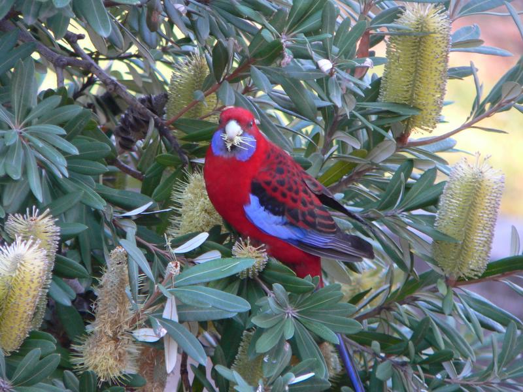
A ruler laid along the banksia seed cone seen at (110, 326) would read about 10.2 cm.
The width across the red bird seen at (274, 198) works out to 8.6 cm.
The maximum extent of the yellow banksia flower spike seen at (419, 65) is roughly 11.9 cm.
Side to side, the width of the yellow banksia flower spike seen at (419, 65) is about 5.3 cm.
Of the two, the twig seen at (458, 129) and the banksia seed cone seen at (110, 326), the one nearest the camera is the banksia seed cone.
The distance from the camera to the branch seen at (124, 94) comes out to 86.4 cm.
